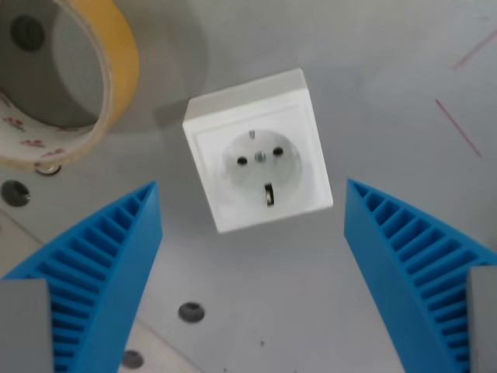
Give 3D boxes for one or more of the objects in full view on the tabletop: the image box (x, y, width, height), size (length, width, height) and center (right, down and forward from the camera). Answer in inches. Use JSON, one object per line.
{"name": "white power socket", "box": [183, 69, 150, 163], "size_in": [2.5, 2.4, 2.0], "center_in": [0.2, -0.8, 9.8]}

